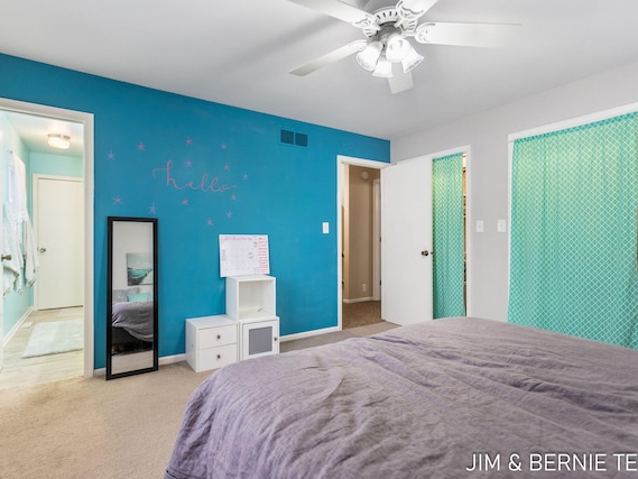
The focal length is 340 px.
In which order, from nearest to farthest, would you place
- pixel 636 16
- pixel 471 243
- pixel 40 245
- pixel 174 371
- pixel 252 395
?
pixel 252 395, pixel 636 16, pixel 174 371, pixel 471 243, pixel 40 245

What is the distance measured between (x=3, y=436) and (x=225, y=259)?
1.90m

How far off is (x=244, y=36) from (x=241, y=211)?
5.39 ft

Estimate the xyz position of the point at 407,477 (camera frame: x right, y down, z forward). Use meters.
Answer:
(0.18, 0.48, 0.70)

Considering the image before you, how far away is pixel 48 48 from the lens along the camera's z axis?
7.76 ft

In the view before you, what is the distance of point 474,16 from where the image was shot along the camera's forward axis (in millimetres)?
2008

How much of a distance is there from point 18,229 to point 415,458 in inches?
181

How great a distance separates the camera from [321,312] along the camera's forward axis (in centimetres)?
400

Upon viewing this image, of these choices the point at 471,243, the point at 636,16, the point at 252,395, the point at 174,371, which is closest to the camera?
the point at 252,395

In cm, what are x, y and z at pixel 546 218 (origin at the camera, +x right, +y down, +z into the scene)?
(202, -19, 304)

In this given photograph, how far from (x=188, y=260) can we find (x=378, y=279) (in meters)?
3.87

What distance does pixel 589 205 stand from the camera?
2780mm

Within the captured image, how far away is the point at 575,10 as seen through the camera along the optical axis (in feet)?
6.42

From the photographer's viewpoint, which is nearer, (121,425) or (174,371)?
(121,425)

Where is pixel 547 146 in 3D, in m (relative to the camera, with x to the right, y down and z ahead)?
(2.03, -0.82, 3.03)

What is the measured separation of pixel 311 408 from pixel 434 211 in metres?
3.53

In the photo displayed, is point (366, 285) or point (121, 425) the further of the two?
point (366, 285)

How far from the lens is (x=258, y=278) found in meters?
3.27

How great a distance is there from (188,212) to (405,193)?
2.55 m

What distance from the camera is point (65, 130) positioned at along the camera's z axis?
13.4 ft

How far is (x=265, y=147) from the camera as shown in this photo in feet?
11.8

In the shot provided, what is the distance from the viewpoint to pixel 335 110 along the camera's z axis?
3.49 metres

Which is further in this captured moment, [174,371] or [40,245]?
[40,245]
